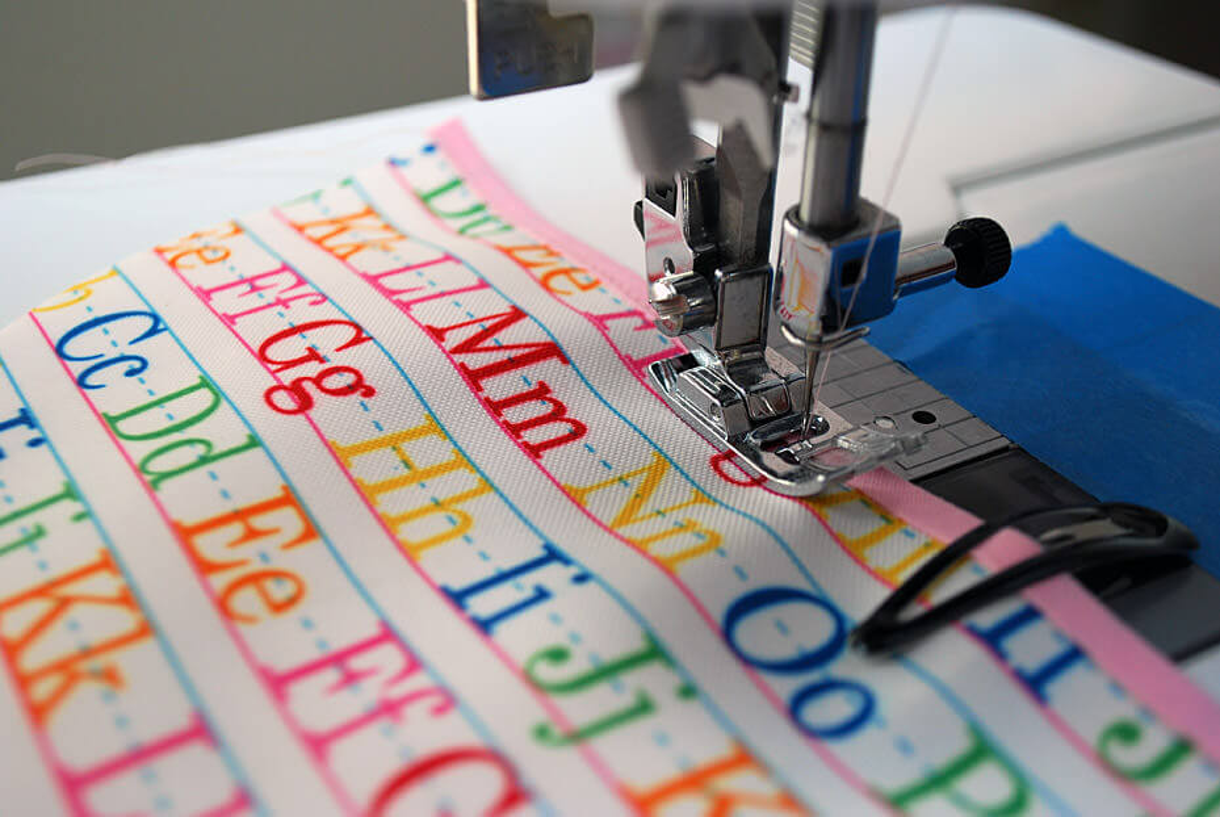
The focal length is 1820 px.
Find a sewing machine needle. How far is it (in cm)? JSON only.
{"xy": [809, 388], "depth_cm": 25.7}
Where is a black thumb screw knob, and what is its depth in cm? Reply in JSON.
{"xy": [979, 251], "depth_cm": 26.8}
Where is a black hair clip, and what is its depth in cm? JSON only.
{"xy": [1064, 552], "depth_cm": 23.7}
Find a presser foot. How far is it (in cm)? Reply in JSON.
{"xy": [776, 427], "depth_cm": 26.5}
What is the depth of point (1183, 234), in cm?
34.2
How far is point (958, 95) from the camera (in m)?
0.393
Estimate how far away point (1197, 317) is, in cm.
31.0
